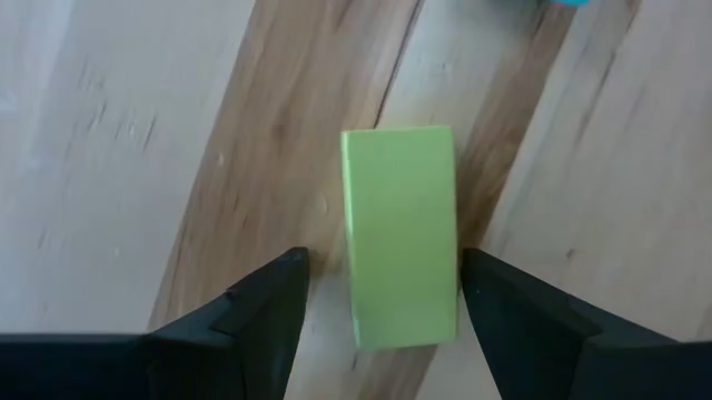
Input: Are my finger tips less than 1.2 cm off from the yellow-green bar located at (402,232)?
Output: Nope
